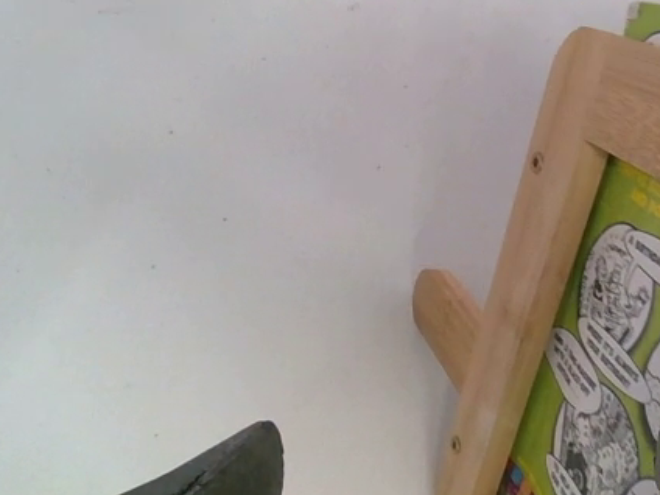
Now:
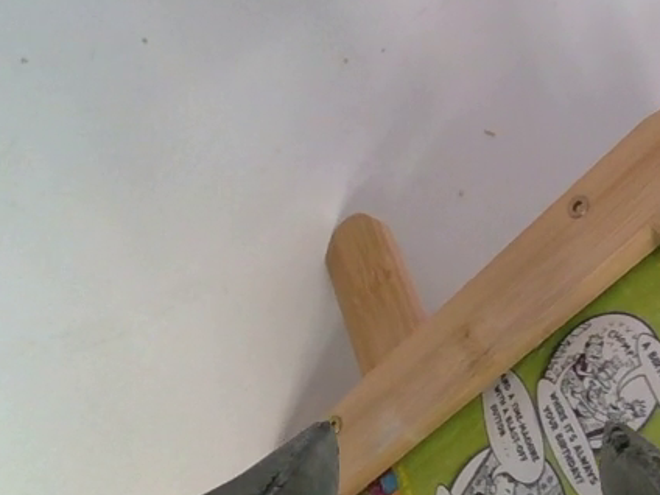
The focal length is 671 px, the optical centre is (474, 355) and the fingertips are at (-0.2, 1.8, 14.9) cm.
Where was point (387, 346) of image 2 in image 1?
[466, 358]
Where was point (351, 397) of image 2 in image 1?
[459, 414]
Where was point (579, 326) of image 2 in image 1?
[588, 258]
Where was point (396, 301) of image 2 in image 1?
[460, 320]
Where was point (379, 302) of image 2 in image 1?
[451, 329]
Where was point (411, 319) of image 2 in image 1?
[474, 327]
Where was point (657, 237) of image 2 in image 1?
[594, 146]
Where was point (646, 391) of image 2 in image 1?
[643, 276]
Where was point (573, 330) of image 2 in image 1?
[585, 265]
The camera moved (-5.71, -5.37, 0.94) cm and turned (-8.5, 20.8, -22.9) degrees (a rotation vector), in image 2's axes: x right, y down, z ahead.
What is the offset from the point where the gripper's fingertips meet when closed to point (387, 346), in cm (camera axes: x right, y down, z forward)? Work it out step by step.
In image 1: (466, 358)
Lens distortion: small
With the camera's turn undone = (466, 358) rotated by (8.5, -20.8, 22.9) degrees = (235, 201)
Parallax in x = 235 - 387 = -152 px
Pixels from centre = 235 - 474 = -239 px
Depth = (focal length · move right - pixels from centre · move ahead) / parallax = (671 · (-5.71) - (-239) · 0.94) / (-152) = (-3831.41 - (-224.66)) / (-152) = -3606.75 / (-152) = 23.7 cm
Right of the camera = (x - centre x) · depth / focal length = (387 - 474) · 23.7 / 671 = -3.1 cm
Down from the camera = (y - centre y) · depth / focal length = (346 - 355) · 23.7 / 671 = -0.3 cm
Offset = (right, down, depth) - fingertips = (-3.1, -0.3, 23.7) - (-0.2, 1.8, 14.9) = (-2.9, -2.1, 8.8) cm
Between the fingers? no
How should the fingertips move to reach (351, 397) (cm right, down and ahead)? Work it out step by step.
In image 1: (459, 414)
Lens distortion: small
With the camera's turn undone = (459, 414) rotated by (8.5, -20.8, 22.9) degrees = (205, 254)
Parallax in x = 205 - 351 = -146 px
Pixels from centre = 205 - 474 = -269 px
Depth = (focal length · move right - pixels from centre · move ahead) / parallax = (671 · (-5.71) - (-269) · 0.94) / (-146) = (-3831.41 - (-252.86)) / (-146) = -3578.55 / (-146) = 24.5 cm
Right of the camera = (x - centre x) · depth / focal length = (351 - 474) · 24.5 / 671 = -4.5 cm
Down from the camera = (y - centre y) · depth / focal length = (397 - 355) · 24.5 / 671 = 1.5 cm
Offset = (right, down, depth) - fingertips = (-4.5, 1.5, 24.5) - (-0.2, 1.8, 14.9) = (-4.3, -0.3, 9.6) cm
Between the fingers? no
